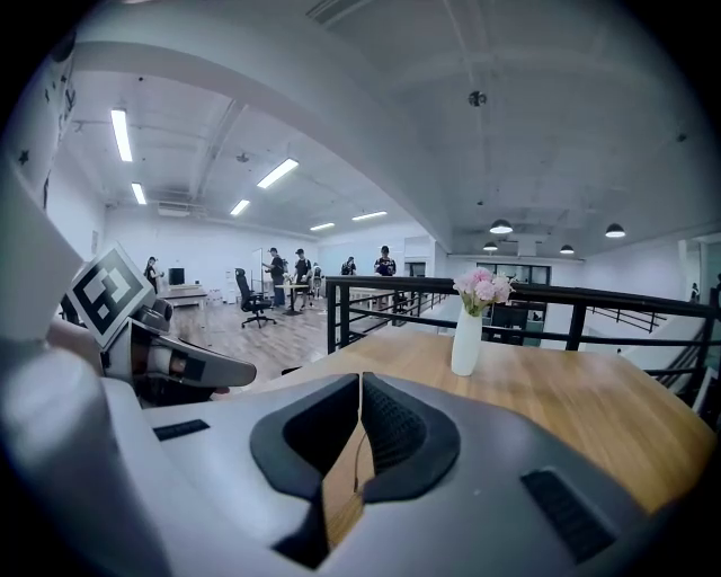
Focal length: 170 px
1. Can you tell me which is farther away, the spot at pixel (x=228, y=202) or the spot at pixel (x=401, y=289)?
the spot at pixel (x=228, y=202)
2. how far apart the spot at pixel (x=282, y=248) and the spot at pixel (x=228, y=202)
In feet, please.
approximately 7.5ft
3. Can you see whether the spot at pixel (x=336, y=251) or the spot at pixel (x=390, y=392) is farther from the camera?
the spot at pixel (x=336, y=251)
4. Estimate how far from the lens the spot at pixel (x=460, y=163) is. In feet, please.
approximately 8.5ft
5. At what distance from the camera does the spot at pixel (x=290, y=147) appear? In feet, please.
approximately 8.1ft
